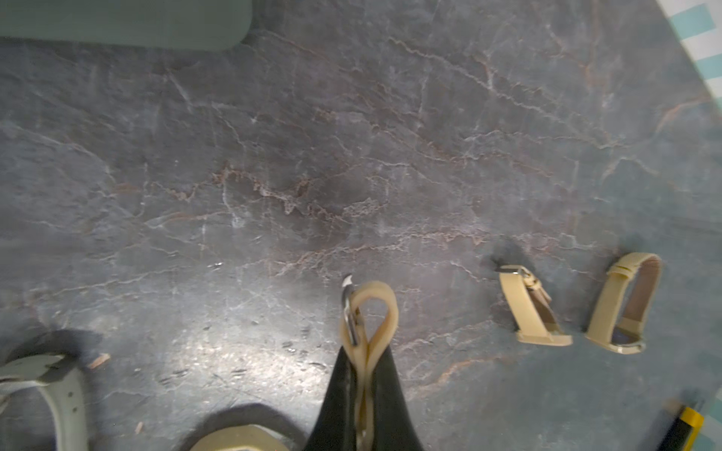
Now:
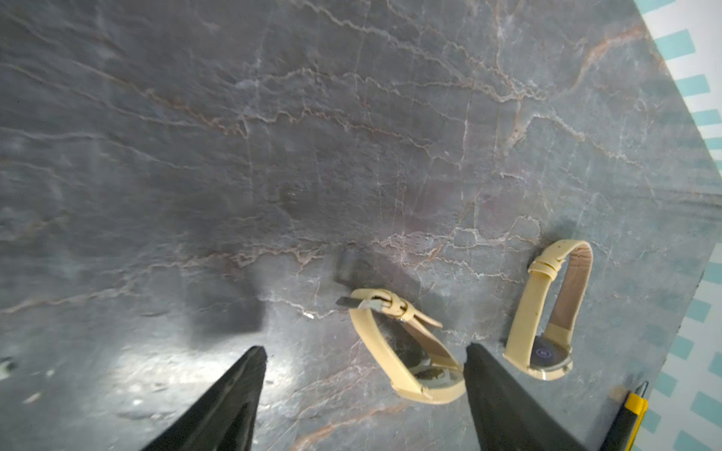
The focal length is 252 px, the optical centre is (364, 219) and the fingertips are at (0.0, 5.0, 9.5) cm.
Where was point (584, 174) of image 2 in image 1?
[656, 203]
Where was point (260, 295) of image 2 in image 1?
[452, 260]
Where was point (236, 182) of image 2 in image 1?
[454, 192]
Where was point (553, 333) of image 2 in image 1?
[626, 324]
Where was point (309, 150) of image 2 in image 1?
[490, 176]
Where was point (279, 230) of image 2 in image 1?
[468, 222]
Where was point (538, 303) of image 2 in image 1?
[617, 297]
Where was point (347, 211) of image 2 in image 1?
[503, 215]
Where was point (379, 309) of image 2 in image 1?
[523, 277]
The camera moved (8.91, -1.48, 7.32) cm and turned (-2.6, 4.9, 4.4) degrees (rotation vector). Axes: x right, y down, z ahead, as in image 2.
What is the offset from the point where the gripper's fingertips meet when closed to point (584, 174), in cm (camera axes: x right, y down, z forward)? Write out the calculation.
Same point in image 1: (656, 203)
Lens distortion: small
Corrected for the turn = (656, 203) rotated by (2.6, -4.9, -4.4) degrees = (609, 174)
Disparity in x = 609 − 584 = 25 px
Pixels from centre = 609 − 364 = 245 px
Depth = (focal length × move right − pixels from centre × move ahead) ÷ disparity = (252 × 8.91 − 245 × 7.32) ÷ 25 = (2245.32 − 1793.4) ÷ 25 = 451.92 ÷ 25 = 18.1 cm
Right of the camera ≈ 15.8 cm
Down from the camera ≈ -3.0 cm
From the fingertips = (right, down, depth) − fingertips = (15.8, -3.0, 18.1) − (0.0, 5.0, 9.5) = (15.8, -8.0, 8.6) cm
If I closed now, would that point be between the fingertips? no
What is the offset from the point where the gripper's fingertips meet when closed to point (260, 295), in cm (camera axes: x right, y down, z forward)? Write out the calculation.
Same point in image 1: (452, 260)
Lens distortion: small
Corrected for the turn = (452, 260) rotated by (2.6, -4.9, -4.4) degrees = (430, 242)
Disparity in x = 430 − 260 = 170 px
Pixels from centre = 430 − 364 = 66 px
Depth = (focal length × move right − pixels from centre × move ahead) ÷ disparity = (252 × 8.91 − 66 × 7.32) ÷ 170 = (2245.32 − 483.12) ÷ 170 = 1762.2 ÷ 170 = 10.4 cm
Right of the camera ≈ -4.3 cm
Down from the camera ≈ 2.9 cm
From the fingertips = (right, down, depth) − fingertips = (-4.3, 2.9, 10.4) − (0.0, 5.0, 9.5) = (-4.3, -2.1, 0.9) cm
If I closed now, would that point be between the fingertips? no
